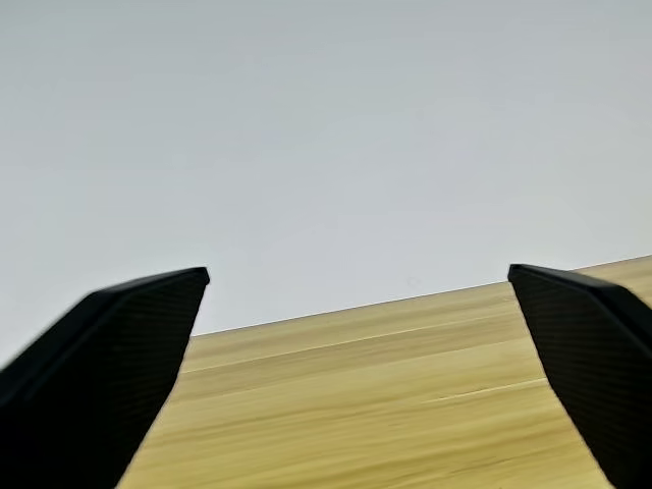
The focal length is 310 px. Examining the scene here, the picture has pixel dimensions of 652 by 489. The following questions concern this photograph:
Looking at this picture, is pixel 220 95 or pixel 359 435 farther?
pixel 220 95

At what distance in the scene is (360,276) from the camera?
0.675 metres

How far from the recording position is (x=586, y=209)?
2.302ft

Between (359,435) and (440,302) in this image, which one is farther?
(440,302)

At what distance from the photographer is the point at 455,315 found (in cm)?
61.5

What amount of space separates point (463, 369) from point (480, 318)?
213mm

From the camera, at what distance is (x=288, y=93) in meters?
0.577

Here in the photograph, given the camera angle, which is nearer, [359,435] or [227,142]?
[359,435]

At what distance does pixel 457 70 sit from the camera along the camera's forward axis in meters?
0.598

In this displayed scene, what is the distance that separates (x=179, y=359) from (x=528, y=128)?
772 millimetres

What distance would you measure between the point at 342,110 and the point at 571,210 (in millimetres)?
557

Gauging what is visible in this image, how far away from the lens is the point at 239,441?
1.130 feet

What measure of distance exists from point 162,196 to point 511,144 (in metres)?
0.713

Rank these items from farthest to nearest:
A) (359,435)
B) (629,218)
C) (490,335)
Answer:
1. (629,218)
2. (490,335)
3. (359,435)

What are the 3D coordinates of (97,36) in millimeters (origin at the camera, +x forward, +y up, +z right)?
(524, 387, -410)

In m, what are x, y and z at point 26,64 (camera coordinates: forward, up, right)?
(0.514, 0.337, -0.530)

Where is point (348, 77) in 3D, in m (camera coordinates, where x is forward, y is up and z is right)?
(0.581, 0.343, 0.026)

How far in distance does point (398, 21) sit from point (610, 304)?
685 millimetres

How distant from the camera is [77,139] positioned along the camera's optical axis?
55.9 cm

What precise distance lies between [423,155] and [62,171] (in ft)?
2.236

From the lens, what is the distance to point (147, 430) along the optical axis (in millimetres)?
64

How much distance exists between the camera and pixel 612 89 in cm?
63.9

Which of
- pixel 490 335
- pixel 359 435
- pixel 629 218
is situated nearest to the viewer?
pixel 359 435
